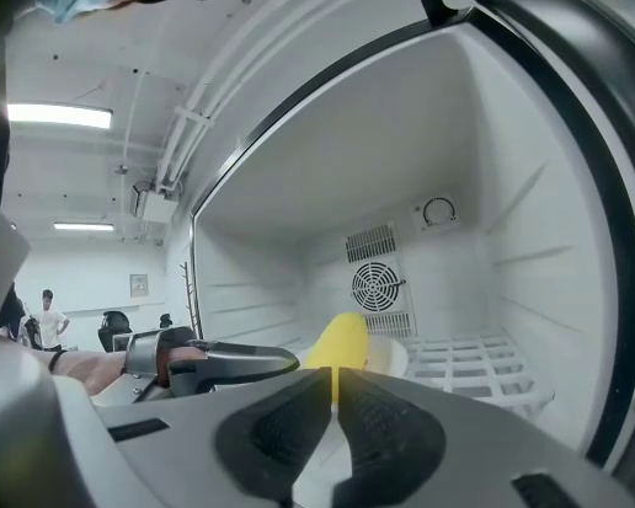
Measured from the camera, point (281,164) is 192 millimetres away.
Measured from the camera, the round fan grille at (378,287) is 282 millimetres away.
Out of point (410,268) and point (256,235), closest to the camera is point (410,268).
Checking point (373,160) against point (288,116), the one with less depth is point (288,116).
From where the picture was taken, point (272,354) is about 142 millimetres away.
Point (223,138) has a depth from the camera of 1901 millimetres.
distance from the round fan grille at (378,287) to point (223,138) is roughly 2436 millimetres
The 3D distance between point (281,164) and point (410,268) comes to 224 millimetres.
